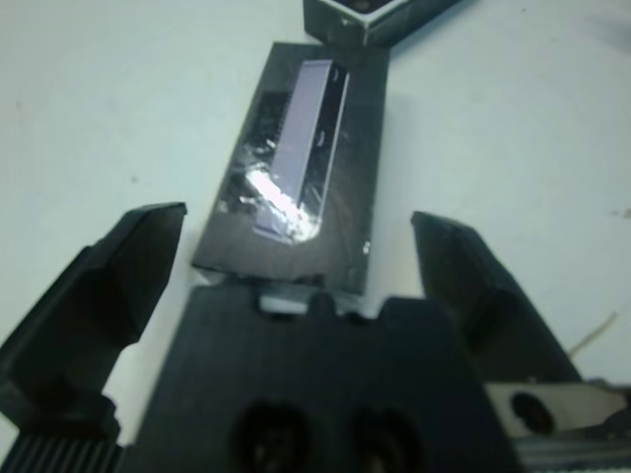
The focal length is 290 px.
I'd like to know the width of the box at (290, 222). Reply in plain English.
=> About 0.052 metres.
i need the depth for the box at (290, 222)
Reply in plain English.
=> Close to 0.094 metres.
